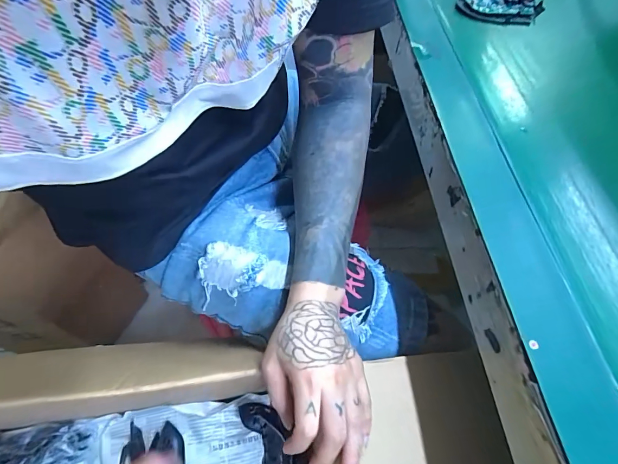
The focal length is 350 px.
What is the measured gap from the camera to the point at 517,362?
0.802 ft

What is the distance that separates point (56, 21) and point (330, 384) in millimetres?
299

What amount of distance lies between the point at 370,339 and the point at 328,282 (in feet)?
0.267

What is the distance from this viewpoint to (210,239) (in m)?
0.375

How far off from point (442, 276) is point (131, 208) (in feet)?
3.152

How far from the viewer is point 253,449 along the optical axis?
1.425ft

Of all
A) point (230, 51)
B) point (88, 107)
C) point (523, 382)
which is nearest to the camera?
point (88, 107)

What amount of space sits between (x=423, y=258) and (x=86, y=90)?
3.602 ft

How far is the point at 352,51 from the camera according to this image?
0.320m

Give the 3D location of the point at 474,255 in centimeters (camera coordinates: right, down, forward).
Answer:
(13.6, 1.9, 29.2)

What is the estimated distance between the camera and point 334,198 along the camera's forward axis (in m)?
0.356

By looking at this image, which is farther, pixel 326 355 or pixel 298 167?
pixel 298 167

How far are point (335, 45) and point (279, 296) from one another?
0.251m

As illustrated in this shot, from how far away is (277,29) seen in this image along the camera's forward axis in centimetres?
25.4

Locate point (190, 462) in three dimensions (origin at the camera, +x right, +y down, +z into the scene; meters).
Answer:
(-0.146, 0.282, 0.417)

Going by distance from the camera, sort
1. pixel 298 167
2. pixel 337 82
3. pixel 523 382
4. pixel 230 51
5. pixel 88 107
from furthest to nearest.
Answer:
pixel 298 167
pixel 337 82
pixel 230 51
pixel 523 382
pixel 88 107

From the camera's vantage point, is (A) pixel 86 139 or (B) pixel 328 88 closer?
(A) pixel 86 139

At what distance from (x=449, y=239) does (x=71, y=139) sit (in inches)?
12.07

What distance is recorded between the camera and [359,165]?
1.198 feet

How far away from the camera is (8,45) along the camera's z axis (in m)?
0.152

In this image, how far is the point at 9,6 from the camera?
0.144 m

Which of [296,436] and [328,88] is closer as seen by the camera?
[296,436]

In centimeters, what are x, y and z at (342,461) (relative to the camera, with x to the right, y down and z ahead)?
(2.8, 19.4, 29.4)
